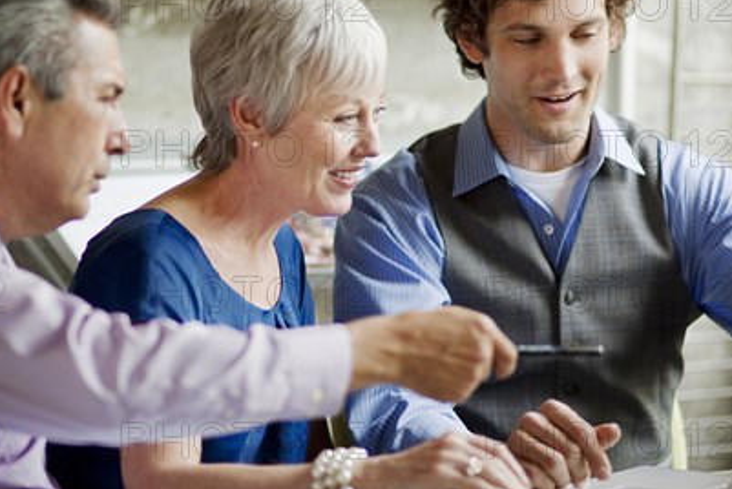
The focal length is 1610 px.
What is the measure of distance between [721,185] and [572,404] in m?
0.41

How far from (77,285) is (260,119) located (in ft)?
1.12

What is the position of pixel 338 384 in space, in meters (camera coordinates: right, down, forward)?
(-0.02, 0.12, 1.44)

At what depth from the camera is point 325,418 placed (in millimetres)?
2285

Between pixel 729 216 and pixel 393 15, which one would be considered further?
pixel 393 15

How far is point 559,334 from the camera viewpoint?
2.47 metres

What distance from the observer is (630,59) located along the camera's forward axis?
438 centimetres

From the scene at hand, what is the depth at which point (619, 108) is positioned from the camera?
14.4 feet

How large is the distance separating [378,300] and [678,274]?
0.50m

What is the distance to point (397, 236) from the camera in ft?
8.02

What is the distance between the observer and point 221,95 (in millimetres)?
2200

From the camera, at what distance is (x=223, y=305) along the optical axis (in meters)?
2.11

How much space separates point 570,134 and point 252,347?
1.19 metres

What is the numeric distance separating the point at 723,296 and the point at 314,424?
26.4 inches

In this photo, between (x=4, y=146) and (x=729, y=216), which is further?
(x=729, y=216)

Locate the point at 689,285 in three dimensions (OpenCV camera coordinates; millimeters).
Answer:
(506, 64, 2542)

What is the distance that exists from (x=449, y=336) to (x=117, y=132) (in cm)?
45

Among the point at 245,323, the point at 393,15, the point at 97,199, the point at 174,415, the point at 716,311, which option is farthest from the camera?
the point at 393,15

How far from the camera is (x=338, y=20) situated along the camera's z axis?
7.07 ft

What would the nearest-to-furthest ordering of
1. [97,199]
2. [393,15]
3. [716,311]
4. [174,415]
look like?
[174,415] < [716,311] < [97,199] < [393,15]

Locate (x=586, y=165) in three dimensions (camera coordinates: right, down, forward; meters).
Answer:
(0.35, -0.13, 2.54)

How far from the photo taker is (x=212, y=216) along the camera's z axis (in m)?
2.17

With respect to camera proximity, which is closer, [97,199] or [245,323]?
[245,323]
